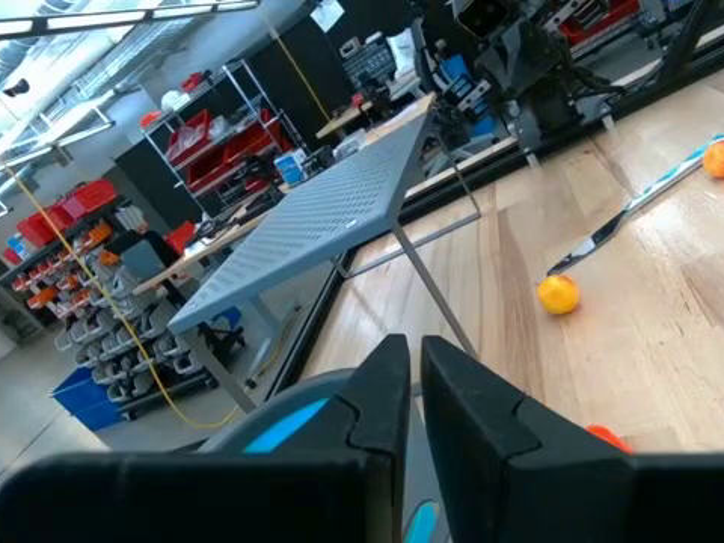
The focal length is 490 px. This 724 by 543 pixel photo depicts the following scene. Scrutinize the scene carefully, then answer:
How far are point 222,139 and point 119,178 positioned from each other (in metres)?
1.25

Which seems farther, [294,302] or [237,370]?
[294,302]

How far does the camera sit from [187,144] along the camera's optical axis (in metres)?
4.98

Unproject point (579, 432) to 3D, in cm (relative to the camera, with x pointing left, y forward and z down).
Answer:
(-2.8, 6.3, 2.1)

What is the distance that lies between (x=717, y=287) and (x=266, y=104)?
4859mm

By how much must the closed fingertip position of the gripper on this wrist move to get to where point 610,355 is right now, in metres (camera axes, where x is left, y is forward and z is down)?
(-0.155, 0.215, 0.036)

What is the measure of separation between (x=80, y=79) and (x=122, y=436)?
3549mm

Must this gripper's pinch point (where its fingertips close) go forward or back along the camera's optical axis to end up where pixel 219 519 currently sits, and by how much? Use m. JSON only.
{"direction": "back", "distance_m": 0.074}

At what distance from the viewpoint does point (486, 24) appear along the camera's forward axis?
1.702 ft

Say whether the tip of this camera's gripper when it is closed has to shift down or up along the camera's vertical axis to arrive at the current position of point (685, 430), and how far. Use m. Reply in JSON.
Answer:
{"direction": "down", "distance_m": 0.064}

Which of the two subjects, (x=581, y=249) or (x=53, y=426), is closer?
(x=581, y=249)

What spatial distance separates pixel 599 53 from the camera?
13.282 ft

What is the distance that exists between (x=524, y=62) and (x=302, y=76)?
14.629ft

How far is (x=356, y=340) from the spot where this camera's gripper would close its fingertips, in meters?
0.45

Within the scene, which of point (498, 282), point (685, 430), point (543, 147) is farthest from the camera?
point (543, 147)

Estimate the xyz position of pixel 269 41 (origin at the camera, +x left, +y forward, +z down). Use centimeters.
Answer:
(85.4, 452.5, -212.2)

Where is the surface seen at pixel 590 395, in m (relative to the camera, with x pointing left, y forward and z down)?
(-0.146, 0.307, 0.080)

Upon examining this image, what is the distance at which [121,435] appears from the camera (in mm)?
3278

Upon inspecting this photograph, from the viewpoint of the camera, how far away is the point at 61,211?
8.841ft

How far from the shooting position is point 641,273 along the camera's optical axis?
14.73 inches

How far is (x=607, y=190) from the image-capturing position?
51.4 cm

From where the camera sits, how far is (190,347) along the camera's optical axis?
1.440 feet

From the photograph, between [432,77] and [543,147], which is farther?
[432,77]

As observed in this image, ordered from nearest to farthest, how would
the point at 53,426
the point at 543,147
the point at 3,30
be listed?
the point at 543,147 < the point at 3,30 < the point at 53,426

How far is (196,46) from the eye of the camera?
4809mm

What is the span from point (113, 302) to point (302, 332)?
2.49 metres

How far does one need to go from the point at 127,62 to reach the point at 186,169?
3.707 ft
